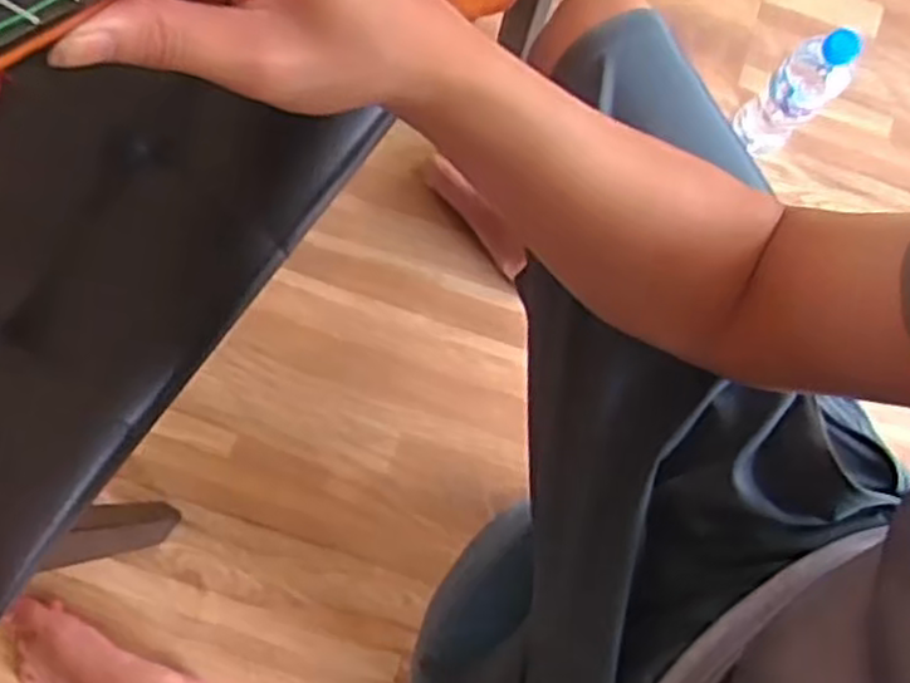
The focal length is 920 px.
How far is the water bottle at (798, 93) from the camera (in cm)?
99.5
